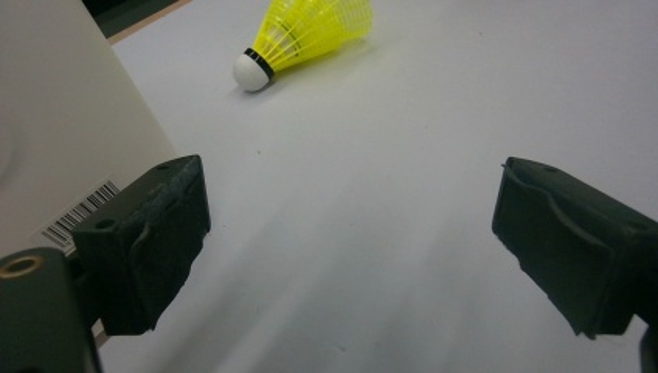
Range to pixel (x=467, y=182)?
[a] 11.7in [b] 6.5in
[b] 6.5in
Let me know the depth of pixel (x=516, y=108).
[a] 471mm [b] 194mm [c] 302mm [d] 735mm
[b] 194mm
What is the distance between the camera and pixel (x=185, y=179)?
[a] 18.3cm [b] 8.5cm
[b] 8.5cm
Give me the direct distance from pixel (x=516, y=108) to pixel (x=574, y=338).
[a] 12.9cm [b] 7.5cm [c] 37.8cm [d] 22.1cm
[a] 12.9cm
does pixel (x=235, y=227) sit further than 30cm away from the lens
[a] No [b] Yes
[a] No
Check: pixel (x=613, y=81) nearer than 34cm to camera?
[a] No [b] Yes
[b] Yes
